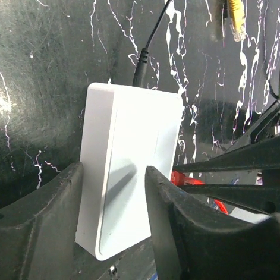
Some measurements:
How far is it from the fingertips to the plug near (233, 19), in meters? Roughly 0.195 m.
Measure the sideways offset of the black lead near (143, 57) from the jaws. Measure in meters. Right 0.020 m.
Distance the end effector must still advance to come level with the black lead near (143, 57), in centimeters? Roughly 6.5 cm.
